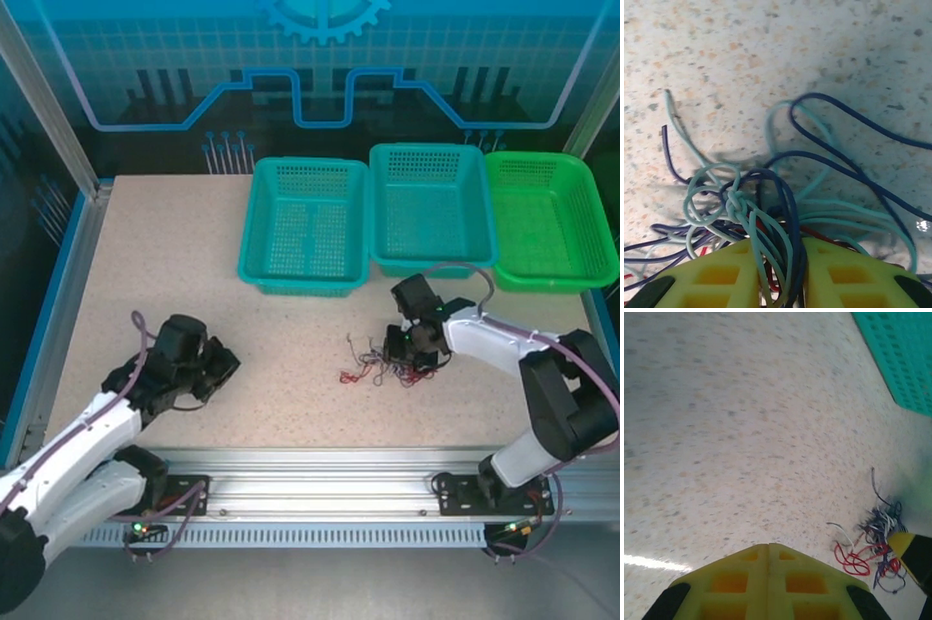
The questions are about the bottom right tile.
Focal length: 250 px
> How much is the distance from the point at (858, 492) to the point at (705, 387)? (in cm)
22.4 cm
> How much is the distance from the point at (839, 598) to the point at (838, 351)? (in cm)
22.0 cm
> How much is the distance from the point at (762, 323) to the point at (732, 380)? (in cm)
4.6 cm
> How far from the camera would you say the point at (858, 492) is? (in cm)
30.5 cm
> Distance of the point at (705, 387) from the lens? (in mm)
151 mm
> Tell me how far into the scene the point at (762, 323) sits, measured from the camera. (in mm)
169 mm
